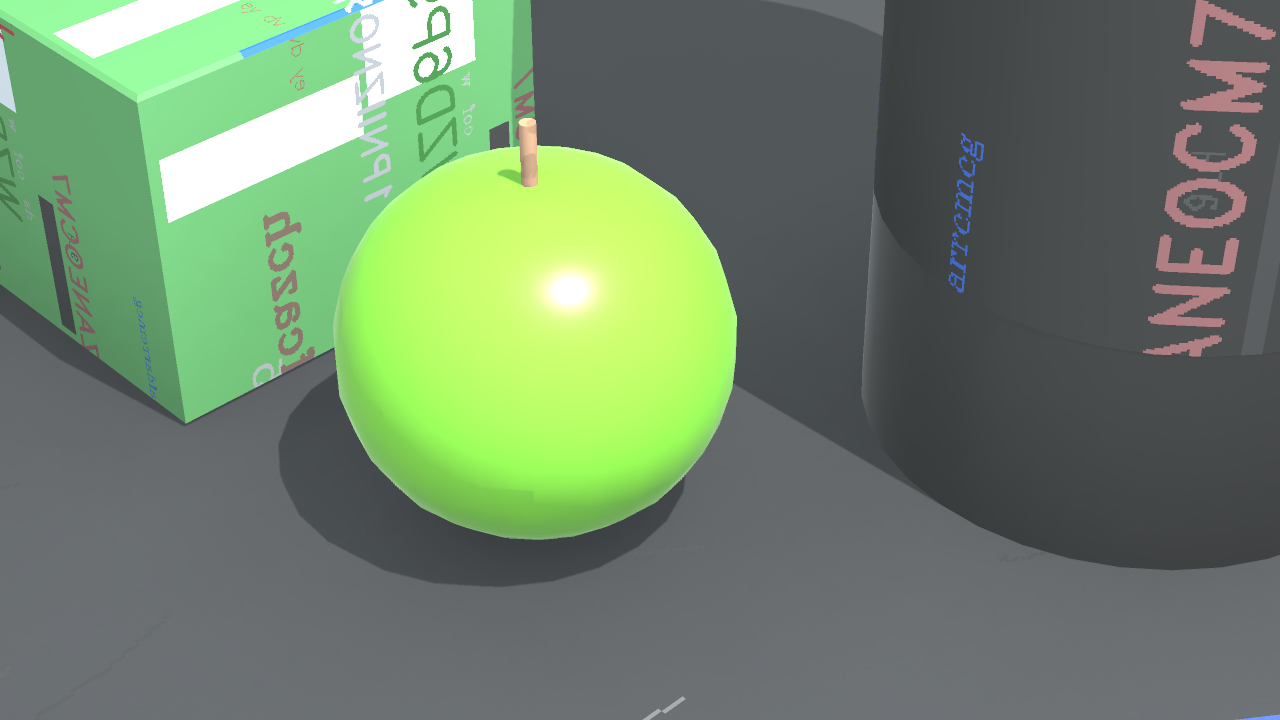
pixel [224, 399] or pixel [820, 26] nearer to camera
pixel [224, 399]
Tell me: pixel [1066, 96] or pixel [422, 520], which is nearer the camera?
pixel [1066, 96]
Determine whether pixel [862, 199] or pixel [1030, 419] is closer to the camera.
pixel [1030, 419]
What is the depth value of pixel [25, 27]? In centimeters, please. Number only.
36.3
